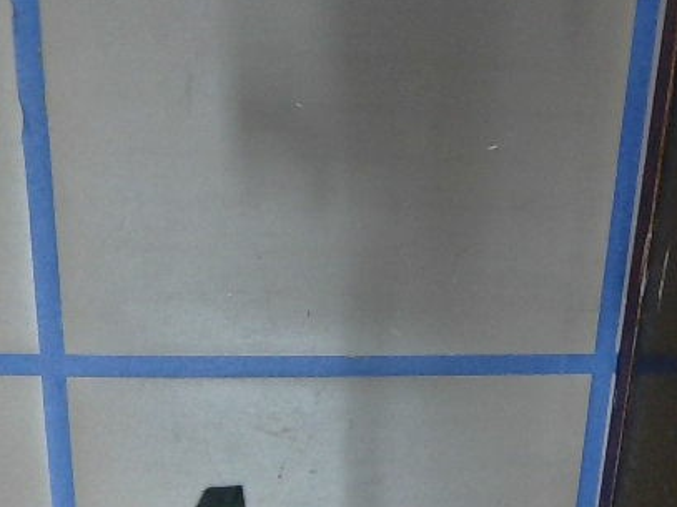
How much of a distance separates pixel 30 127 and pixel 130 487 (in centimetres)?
16.2

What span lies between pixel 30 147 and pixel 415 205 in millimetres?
153

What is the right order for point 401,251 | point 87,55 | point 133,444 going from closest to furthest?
point 87,55, point 401,251, point 133,444

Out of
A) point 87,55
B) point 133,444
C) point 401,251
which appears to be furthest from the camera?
point 133,444

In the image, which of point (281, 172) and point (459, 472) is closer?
point (281, 172)

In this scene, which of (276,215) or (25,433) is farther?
(25,433)

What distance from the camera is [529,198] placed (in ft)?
1.067

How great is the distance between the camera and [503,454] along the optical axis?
1.179 feet

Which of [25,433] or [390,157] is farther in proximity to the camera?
[25,433]

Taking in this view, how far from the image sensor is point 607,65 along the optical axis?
309 millimetres

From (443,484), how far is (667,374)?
12.0 centimetres

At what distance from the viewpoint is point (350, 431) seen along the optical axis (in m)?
0.354

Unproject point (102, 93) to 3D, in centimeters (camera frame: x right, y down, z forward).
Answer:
(-9.0, -6.1, 30.9)

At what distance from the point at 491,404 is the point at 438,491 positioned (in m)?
0.050

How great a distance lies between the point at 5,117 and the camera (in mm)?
311

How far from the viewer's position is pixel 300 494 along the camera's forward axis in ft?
1.186

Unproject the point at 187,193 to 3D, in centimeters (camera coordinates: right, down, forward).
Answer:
(-6.1, -2.4, 32.2)

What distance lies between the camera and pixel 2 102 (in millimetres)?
309

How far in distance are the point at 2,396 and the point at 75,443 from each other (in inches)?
1.42

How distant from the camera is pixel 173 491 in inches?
14.13

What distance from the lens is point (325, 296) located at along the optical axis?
336mm

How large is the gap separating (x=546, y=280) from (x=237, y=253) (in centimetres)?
13.4

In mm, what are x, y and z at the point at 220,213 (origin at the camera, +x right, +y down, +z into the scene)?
(-48, -16, 324)
